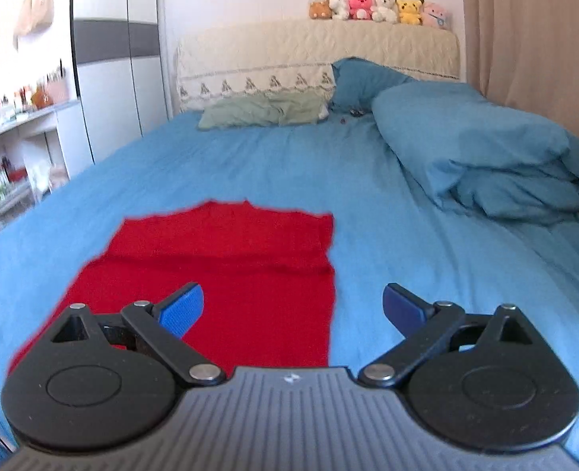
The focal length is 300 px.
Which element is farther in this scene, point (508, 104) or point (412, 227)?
point (508, 104)

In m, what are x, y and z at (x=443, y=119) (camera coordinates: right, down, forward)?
(0.383, -0.284, 0.620)

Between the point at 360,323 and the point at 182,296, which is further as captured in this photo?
the point at 360,323

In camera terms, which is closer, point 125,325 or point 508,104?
point 125,325

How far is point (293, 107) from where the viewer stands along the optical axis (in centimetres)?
134.3

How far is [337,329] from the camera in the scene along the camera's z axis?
0.370 metres

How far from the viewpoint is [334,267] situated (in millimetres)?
479

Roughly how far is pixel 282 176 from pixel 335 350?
561mm

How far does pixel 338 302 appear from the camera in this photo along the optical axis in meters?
0.411

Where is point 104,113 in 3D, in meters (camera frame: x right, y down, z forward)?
(-0.995, -0.641, 1.254)

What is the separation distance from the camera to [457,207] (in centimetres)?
57.2

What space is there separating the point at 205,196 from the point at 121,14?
1.480 meters

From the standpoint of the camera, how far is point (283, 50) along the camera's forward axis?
5.037ft

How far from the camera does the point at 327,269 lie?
1.518 ft

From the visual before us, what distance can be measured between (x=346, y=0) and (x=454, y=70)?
31.04 inches

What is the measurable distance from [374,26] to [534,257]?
1.597 metres

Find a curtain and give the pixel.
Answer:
(533, 30)

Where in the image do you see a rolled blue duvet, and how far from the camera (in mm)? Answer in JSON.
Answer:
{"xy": [485, 157], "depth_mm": 518}

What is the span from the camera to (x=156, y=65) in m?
1.694
